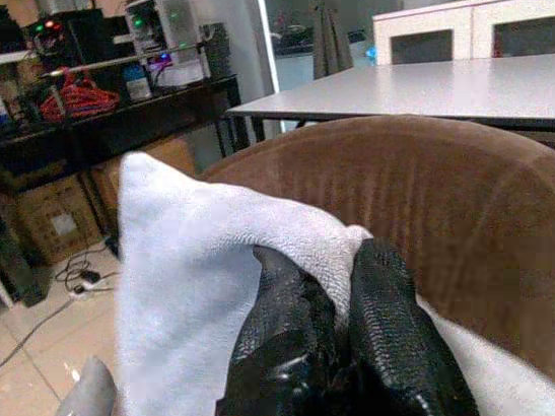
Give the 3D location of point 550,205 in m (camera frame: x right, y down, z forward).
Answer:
(0.352, -0.003, 0.519)

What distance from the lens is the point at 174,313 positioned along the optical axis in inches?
4.77

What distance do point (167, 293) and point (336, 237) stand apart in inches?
2.43

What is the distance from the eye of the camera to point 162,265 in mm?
125

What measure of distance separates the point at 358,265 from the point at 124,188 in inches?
4.11

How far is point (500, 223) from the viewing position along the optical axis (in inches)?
22.34

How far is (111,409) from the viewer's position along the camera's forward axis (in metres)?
0.794

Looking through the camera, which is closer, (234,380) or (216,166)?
(234,380)

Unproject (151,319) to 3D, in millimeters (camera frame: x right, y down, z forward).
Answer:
(-38, 34, 127)

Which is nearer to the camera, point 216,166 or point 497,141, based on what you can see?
point 497,141

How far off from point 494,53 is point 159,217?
1.399m

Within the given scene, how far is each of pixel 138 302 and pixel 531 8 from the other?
1388 mm

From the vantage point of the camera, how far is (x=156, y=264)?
0.127 meters

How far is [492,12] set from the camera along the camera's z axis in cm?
121.1

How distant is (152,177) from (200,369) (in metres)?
0.072

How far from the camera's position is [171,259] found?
0.397ft

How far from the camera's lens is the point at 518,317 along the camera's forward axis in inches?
19.40

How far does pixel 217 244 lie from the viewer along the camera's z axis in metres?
0.105

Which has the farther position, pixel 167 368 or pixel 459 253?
pixel 459 253

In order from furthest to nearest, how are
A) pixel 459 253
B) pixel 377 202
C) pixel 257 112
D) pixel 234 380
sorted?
1. pixel 257 112
2. pixel 377 202
3. pixel 459 253
4. pixel 234 380

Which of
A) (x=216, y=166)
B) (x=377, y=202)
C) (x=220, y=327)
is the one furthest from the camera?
(x=216, y=166)

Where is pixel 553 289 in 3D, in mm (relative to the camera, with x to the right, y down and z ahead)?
(317, 94, 459)

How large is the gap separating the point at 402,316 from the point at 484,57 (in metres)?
1.442
